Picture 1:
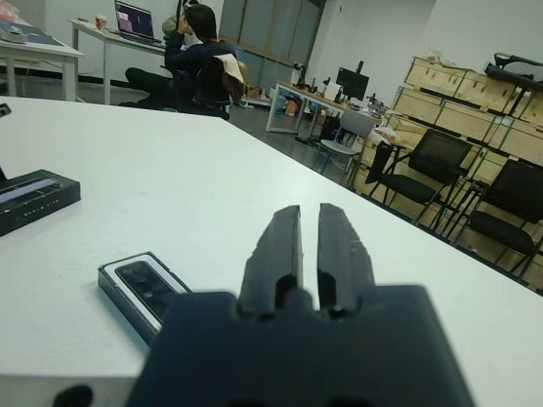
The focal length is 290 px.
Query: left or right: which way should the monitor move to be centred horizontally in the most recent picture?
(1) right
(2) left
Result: 1
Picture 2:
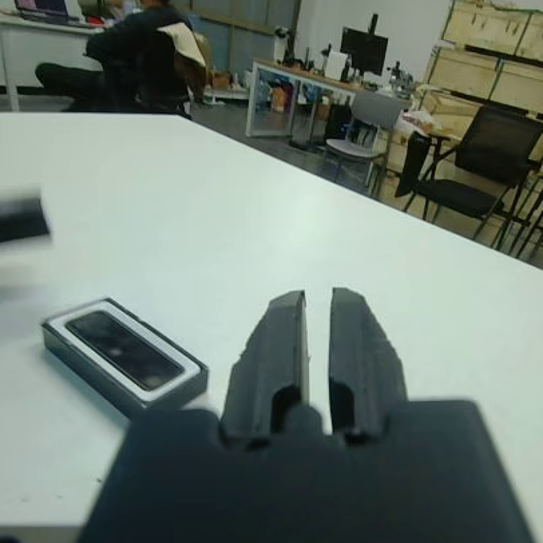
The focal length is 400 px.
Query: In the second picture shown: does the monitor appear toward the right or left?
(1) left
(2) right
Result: 2
